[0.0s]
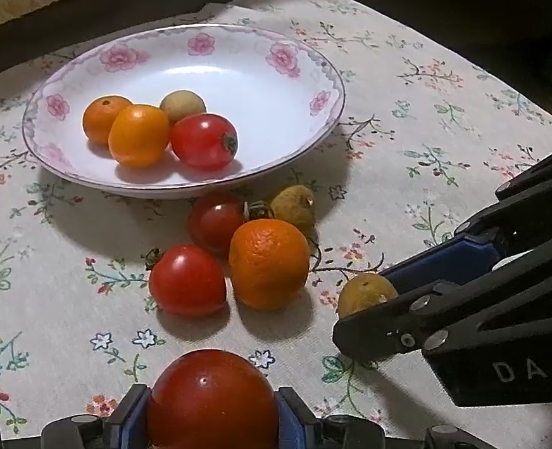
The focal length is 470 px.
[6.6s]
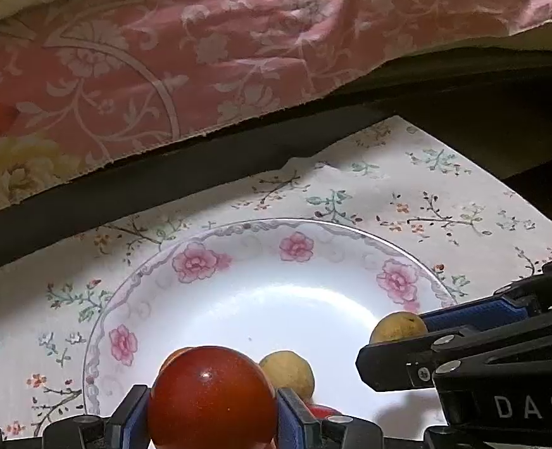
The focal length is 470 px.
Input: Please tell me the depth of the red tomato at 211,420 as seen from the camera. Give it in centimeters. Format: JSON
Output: {"answer_cm": 11.7}
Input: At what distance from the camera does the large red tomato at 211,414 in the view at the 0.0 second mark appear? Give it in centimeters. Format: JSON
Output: {"answer_cm": 11.8}
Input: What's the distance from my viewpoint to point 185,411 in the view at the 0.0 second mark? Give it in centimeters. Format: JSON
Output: {"answer_cm": 11.9}
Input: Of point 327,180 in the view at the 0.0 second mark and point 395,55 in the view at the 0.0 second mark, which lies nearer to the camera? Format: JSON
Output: {"answer": "point 327,180 in the view at the 0.0 second mark"}
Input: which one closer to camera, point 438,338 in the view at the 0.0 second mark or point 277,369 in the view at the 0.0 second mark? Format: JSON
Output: {"answer": "point 438,338 in the view at the 0.0 second mark"}
